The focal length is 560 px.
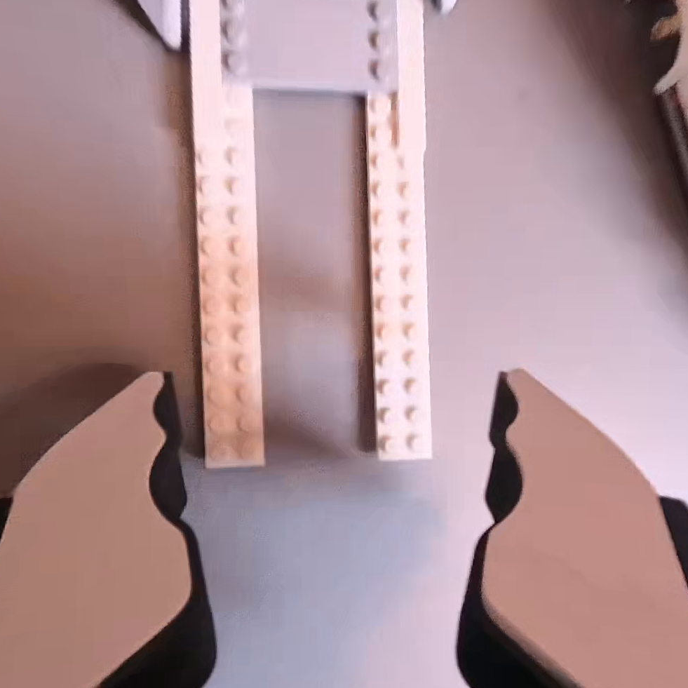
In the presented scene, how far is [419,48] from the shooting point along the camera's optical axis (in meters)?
0.172

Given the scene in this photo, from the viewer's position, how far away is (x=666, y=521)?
8.2 centimetres

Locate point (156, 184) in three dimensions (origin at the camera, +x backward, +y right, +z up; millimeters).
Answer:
(-164, -53, 43)

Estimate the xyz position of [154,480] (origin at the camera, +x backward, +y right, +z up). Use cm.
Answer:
(-9.1, -3.1, -2.3)

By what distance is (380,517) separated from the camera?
0.164 meters

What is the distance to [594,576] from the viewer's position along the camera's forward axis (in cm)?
7.3

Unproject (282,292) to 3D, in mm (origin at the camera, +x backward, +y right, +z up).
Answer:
(-166, -18, 13)

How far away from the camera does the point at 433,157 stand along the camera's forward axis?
17.5cm

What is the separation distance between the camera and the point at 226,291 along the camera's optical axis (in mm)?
161

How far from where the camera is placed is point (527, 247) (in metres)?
0.177

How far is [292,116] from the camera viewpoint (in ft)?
0.560

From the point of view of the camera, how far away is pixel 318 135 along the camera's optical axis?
17.1 cm
